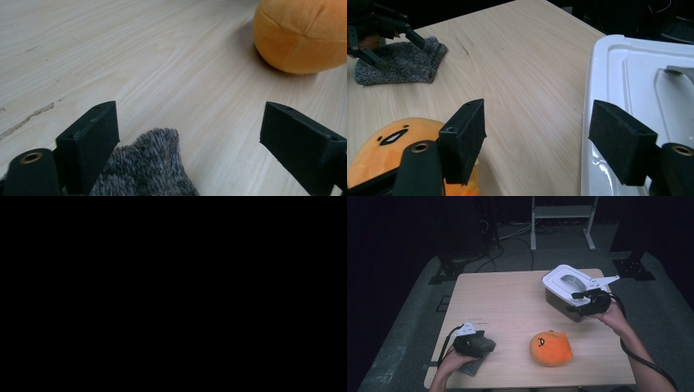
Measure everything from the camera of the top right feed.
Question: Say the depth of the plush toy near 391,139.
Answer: 7.2 inches

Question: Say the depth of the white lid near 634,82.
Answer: 7.1 inches

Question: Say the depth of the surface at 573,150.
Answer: 10.7 inches

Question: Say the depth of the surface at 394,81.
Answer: 14.3 inches

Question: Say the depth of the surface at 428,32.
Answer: 19.7 inches

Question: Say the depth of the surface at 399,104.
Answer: 13.4 inches

